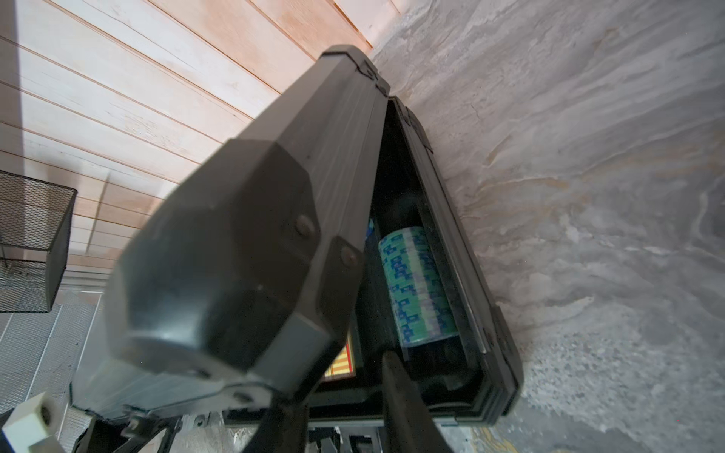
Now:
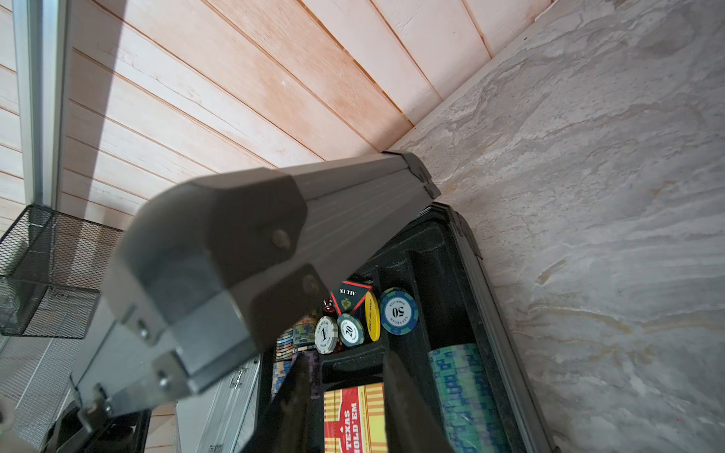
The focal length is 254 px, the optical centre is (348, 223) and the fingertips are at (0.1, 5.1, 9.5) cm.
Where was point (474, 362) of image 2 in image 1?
[420, 242]
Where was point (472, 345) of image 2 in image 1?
[418, 228]
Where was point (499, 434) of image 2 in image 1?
[440, 300]
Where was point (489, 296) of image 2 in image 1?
[440, 188]
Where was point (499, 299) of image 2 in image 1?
[449, 190]
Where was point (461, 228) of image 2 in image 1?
[409, 120]
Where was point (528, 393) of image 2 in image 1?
[474, 270]
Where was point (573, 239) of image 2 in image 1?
[518, 113]
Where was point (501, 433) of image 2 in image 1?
[443, 299]
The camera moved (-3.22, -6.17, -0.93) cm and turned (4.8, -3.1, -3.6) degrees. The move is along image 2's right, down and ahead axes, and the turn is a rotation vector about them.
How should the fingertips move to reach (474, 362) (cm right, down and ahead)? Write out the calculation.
In image 1: (420, 242)
Lens distortion: small, but non-square pixels can throw off triangulation
Depth by eye ≈ 17.8 cm
Right of the camera ≈ 8.9 cm
Down from the camera ≈ 9.1 cm
From the fingertips = (right, down, depth) - fingertips = (8.9, 9.1, 17.8) - (0.1, 5.1, 9.5) = (8.8, 4.0, 8.3) cm
Between the fingers? no
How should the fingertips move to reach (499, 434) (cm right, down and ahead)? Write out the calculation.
In image 1: (440, 300)
Lens distortion: small, but non-square pixels can throw off triangulation
Depth by eye ≈ 15.5 cm
Right of the camera ≈ 9.3 cm
Down from the camera ≈ 12.1 cm
From the fingertips = (right, down, depth) - fingertips = (9.3, 12.1, 15.5) - (0.1, 5.1, 9.5) = (9.2, 7.0, 6.0) cm
Between the fingers? no
